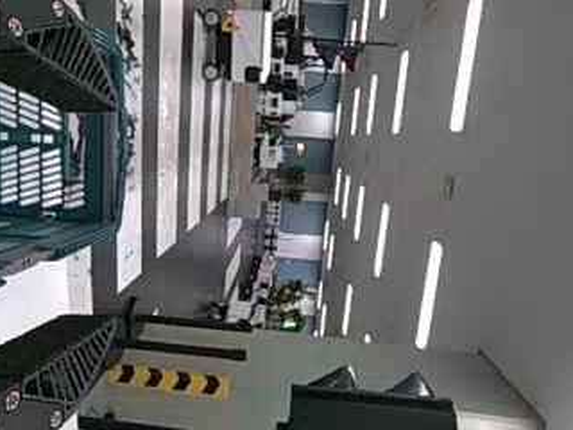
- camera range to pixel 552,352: 2.389 m
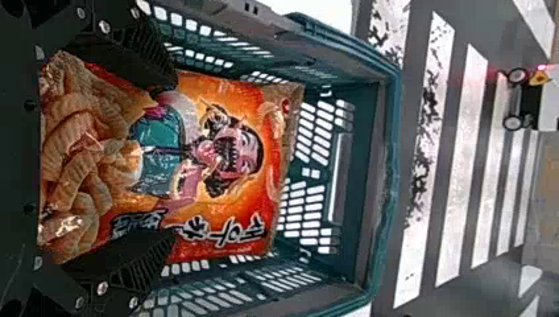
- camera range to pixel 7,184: 0.080 m
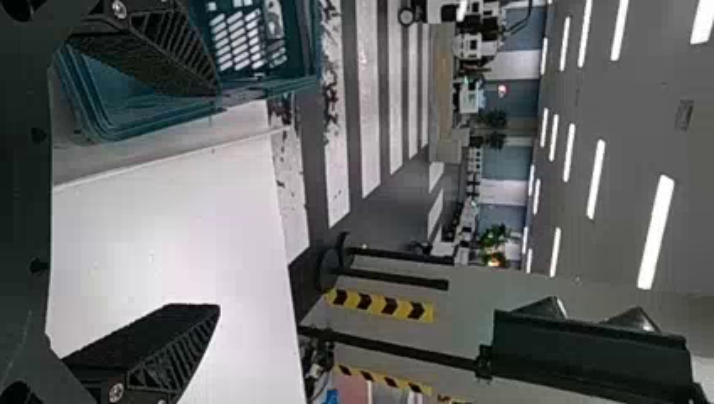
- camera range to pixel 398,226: 4.759 m
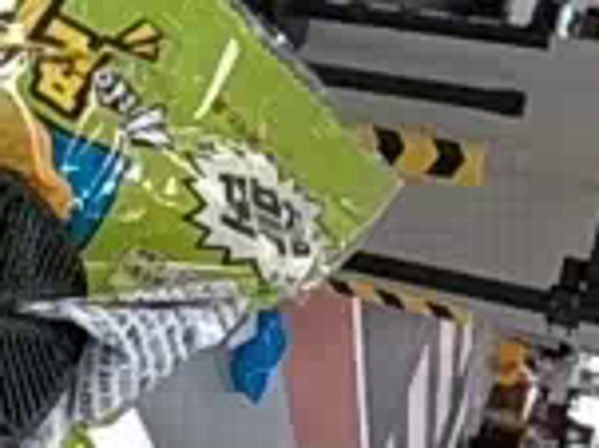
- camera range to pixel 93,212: 0.269 m
